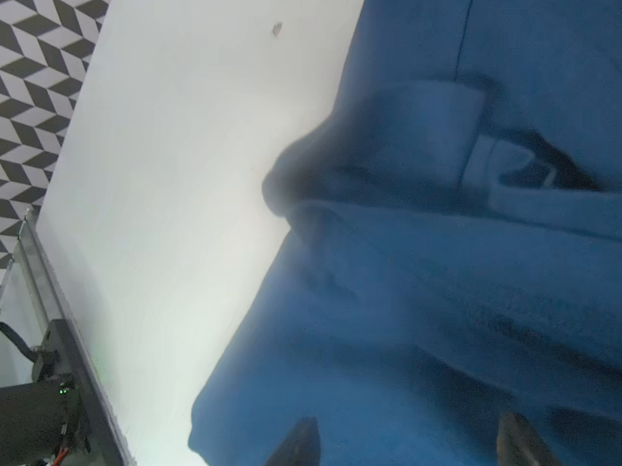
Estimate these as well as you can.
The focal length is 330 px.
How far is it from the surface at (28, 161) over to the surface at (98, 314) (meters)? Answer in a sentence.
Taking depth into account, the surface at (28, 161) and the surface at (98, 314) are 0.287m apart.
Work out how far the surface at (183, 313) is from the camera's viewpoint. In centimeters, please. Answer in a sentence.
In camera coordinates, the surface at (183, 313) has a depth of 26.4cm.
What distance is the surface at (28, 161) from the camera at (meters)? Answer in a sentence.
The camera sees the surface at (28, 161) at a depth of 0.513m.
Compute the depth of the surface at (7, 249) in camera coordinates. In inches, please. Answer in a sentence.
The distance from the camera to the surface at (7, 249) is 22.2in.
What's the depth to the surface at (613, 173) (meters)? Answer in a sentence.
The estimated depth of the surface at (613, 173) from the camera is 0.091m.
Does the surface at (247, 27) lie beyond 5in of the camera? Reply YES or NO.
YES
